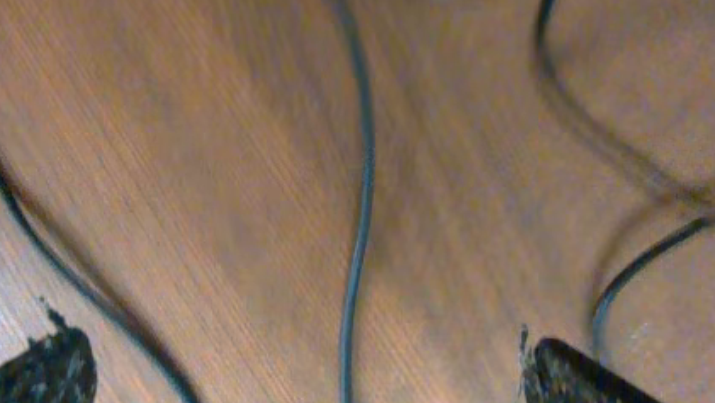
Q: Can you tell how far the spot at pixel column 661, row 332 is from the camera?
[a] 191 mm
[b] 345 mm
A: [a]
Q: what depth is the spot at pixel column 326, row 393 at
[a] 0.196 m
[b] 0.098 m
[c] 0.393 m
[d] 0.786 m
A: [a]
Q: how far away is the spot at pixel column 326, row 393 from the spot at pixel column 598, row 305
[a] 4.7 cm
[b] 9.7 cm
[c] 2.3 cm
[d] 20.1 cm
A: [b]
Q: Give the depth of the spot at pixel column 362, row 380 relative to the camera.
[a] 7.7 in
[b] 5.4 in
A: [a]
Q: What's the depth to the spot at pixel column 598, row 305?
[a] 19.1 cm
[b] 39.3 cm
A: [a]
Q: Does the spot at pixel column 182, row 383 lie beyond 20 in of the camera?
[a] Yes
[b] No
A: [b]
